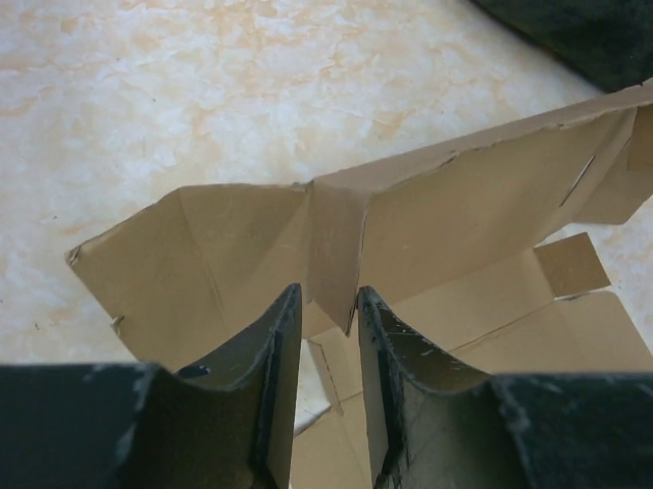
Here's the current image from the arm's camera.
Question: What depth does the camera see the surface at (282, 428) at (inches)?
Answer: The depth is 3.6 inches.

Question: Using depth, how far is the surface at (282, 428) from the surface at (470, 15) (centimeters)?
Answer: Best guess: 57.4 centimeters.

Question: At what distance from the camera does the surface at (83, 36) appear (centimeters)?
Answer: Somewhere near 39.5 centimeters.

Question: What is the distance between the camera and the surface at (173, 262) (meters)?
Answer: That's 0.191 meters.

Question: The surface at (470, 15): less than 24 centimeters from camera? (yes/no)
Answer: no

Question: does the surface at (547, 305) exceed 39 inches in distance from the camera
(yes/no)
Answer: no

